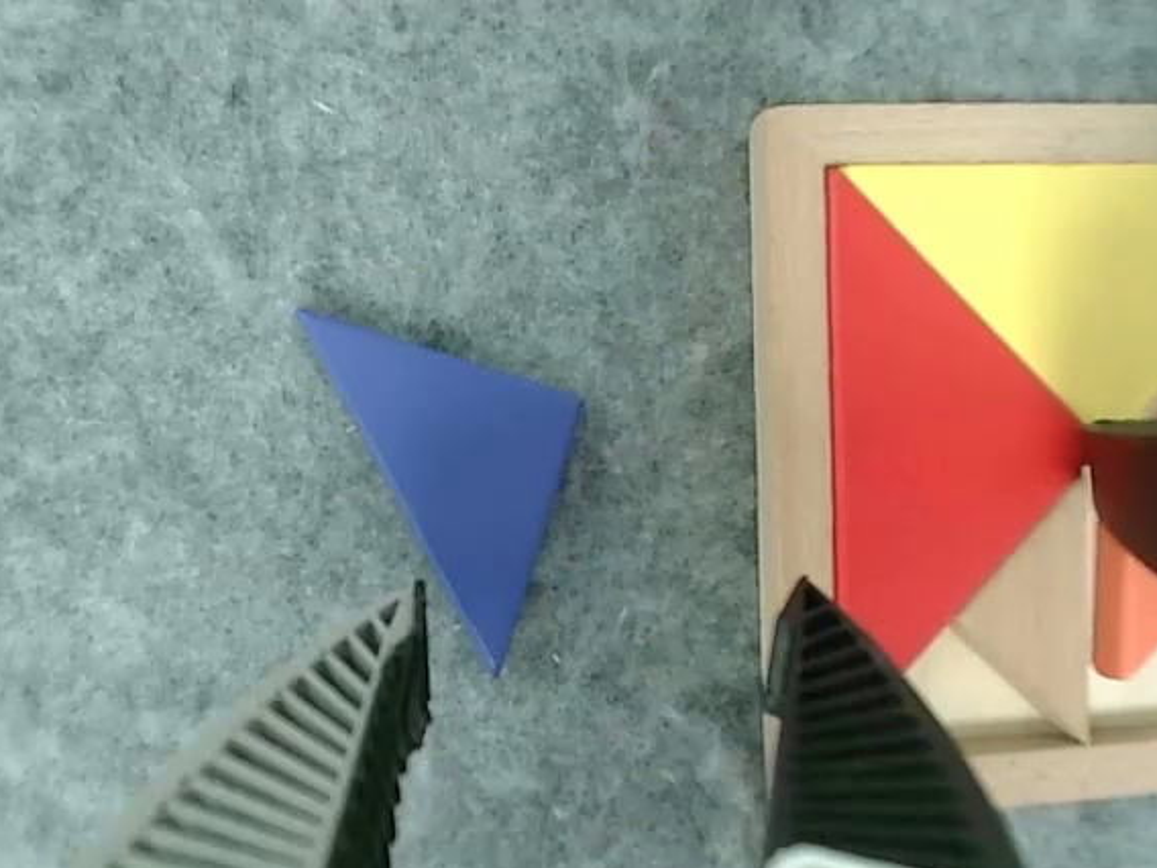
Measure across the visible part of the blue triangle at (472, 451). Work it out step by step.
Actual span ≈ 3.3 cm
Endpoints: (397, 492), (576, 395)
Span in pixels = √((576 − 397)² + (492 − 395)²) = 204 px
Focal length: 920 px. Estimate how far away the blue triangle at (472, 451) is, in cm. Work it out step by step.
Depth = focal length × actual span / span in pixels = 920 × 3.3 / 204 = 14.9 cm
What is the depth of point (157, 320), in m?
0.15
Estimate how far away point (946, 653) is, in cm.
16.5
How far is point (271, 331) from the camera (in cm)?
15.3
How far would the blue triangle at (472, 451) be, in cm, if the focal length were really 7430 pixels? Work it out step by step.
Depth = focal length × actual span / span in pixels = 7430 × 3.3 / 204 = 120.2 cm
